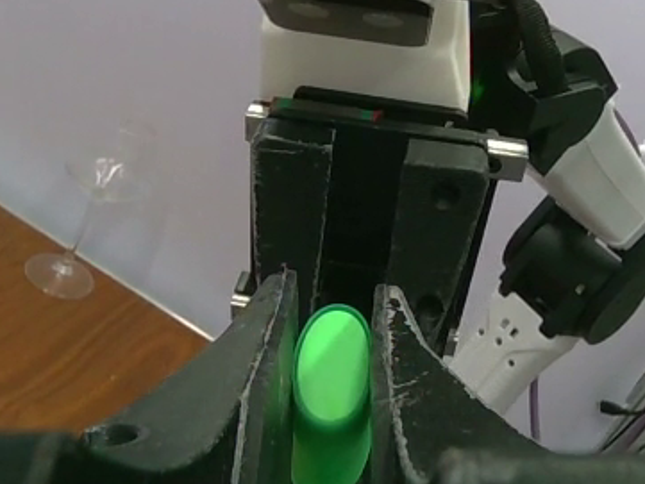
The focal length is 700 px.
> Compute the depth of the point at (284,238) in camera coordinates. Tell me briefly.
The point at (284,238) is at a depth of 18.4 centimeters.
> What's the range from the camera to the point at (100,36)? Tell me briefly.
The distance between the lens and the point at (100,36) is 87.6 centimeters.
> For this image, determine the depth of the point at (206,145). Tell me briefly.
From the lens, the point at (206,145) is about 88.7 centimeters away.
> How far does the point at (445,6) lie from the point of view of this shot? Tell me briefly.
Seen from the camera, the point at (445,6) lies at a depth of 17.3 centimeters.
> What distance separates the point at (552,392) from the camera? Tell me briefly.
The point at (552,392) has a depth from the camera of 86.8 centimeters.
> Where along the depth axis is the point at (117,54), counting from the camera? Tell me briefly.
The distance from the camera to the point at (117,54) is 87.7 centimeters.
